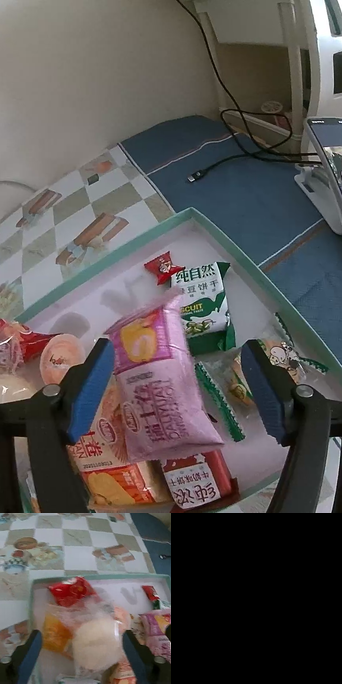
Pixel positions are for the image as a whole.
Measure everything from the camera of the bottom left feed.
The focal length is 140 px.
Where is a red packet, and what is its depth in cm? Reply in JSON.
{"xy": [71, 591], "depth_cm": 19.3}
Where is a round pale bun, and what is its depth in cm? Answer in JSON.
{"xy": [96, 649], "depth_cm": 13.8}
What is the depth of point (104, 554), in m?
0.300
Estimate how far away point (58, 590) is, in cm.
18.2
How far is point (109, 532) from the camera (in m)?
0.336
